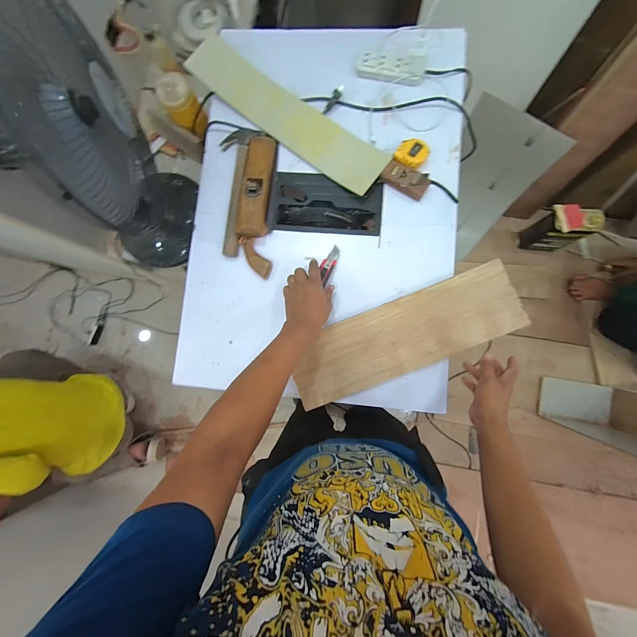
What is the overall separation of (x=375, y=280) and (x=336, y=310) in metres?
0.11

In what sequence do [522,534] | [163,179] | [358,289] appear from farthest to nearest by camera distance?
1. [163,179]
2. [358,289]
3. [522,534]

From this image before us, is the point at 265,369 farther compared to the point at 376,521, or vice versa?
the point at 265,369

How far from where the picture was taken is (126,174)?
628mm

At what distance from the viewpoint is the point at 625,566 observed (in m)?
1.26

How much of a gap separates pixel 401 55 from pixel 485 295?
586 millimetres

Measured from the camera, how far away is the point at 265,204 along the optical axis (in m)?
0.65

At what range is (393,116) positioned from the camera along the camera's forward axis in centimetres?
66.3

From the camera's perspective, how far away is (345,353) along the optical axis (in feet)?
2.02

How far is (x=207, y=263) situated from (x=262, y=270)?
0.463 feet

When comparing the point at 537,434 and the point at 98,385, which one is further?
the point at 537,434

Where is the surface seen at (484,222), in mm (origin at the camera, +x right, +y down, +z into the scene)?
(745, -433, 1289)

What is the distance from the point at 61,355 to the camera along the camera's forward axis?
61.86 inches

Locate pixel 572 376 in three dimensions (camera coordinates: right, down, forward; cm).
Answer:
(119.2, 27.2, 134.8)

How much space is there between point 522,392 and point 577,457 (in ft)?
1.17

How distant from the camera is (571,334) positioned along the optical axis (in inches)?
52.15

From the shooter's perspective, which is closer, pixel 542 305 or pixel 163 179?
pixel 163 179

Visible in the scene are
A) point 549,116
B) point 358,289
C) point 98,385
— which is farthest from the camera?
point 98,385

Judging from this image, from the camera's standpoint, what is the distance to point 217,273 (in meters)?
0.67

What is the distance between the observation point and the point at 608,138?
94.1 centimetres

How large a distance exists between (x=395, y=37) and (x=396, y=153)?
29.1cm

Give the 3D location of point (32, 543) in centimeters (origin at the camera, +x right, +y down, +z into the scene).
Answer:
(-111.0, 87.4, 111.3)

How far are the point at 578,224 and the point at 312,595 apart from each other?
1480 millimetres
